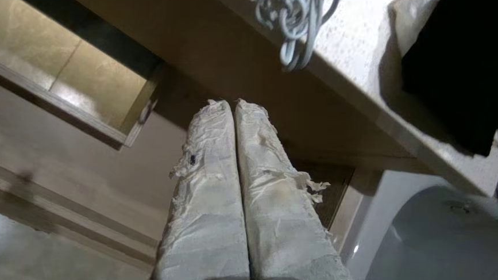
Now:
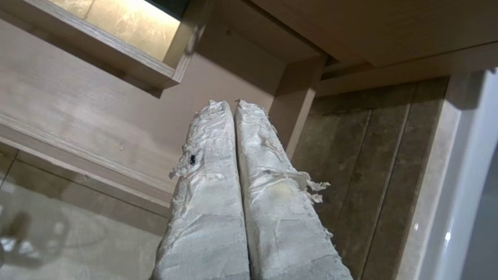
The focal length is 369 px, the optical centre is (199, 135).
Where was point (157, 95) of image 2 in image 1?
[117, 148]
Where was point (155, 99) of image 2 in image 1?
[114, 151]
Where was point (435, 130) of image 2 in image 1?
[337, 210]
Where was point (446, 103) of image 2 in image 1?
[350, 189]
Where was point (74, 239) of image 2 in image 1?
[37, 257]
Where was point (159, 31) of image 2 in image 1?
[125, 90]
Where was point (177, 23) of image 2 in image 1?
[143, 82]
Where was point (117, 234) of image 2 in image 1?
[77, 255]
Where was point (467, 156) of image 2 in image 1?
[360, 235]
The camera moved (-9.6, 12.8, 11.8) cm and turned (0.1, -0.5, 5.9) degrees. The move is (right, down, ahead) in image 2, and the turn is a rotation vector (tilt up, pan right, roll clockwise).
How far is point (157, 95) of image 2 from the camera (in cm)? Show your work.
Match in image 1: (117, 148)
Lens distortion: small
With the camera's turn undone = (117, 148) rotated by (-0.1, 0.5, -5.9) degrees = (122, 157)
Parallax in y = 157 - 95 = 62 px
Pixels from centre = 157 - 135 = 22 px
Depth = (focal length * move down - pixels from centre * move ahead) / parallax = (369 * 12.8 - 22 * 11.8) / 62 = (4723.2 - 259.6) / 62 = 4463.6 / 62 = 72.0 cm
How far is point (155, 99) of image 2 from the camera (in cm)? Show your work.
Match in image 1: (114, 151)
Lens distortion: small
With the camera's turn undone = (114, 151) rotated by (-0.1, 0.5, -5.9) degrees = (119, 160)
Parallax in y = 160 - 99 = 61 px
Pixels from centre = 160 - 135 = 25 px
Depth = (focal length * move down - pixels from centre * move ahead) / parallax = (369 * 12.8 - 25 * 11.8) / 61 = (4723.2 - 295) / 61 = 4428.2 / 61 = 72.6 cm
